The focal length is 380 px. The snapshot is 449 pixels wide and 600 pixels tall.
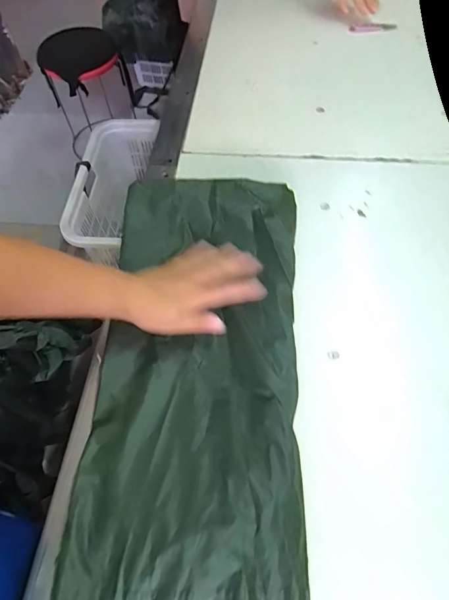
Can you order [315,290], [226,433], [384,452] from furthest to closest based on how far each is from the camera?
1. [315,290]
2. [384,452]
3. [226,433]

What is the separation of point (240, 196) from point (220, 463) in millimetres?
349

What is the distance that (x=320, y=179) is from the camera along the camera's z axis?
60.8cm

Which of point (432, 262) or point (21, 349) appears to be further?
point (21, 349)

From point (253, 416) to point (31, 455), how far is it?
0.845 m

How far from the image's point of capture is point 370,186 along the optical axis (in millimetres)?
605

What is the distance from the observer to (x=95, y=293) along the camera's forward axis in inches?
15.37

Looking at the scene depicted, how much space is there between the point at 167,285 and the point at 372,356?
1.123ft

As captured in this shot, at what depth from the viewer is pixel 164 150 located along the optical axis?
666 mm

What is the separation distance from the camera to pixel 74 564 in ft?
1.042

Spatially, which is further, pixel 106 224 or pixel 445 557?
pixel 106 224

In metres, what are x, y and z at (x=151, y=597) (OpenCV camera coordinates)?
(-0.059, 0.239, 0.309)

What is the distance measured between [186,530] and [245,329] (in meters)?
0.212

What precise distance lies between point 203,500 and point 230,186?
1.293 ft

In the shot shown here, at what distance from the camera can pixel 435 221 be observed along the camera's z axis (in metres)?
0.580

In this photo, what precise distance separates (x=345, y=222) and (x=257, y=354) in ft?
0.930

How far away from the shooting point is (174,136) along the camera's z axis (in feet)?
2.243

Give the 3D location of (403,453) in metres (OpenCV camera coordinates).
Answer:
(0.243, 0.208, 0.520)

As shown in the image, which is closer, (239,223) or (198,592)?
(198,592)

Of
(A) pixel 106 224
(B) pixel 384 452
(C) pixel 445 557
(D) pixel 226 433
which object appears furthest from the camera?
(A) pixel 106 224

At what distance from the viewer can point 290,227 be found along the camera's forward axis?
0.536 meters

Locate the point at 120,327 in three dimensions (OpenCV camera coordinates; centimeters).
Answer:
(-12.4, 3.3, 45.8)

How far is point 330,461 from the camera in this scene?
556 millimetres
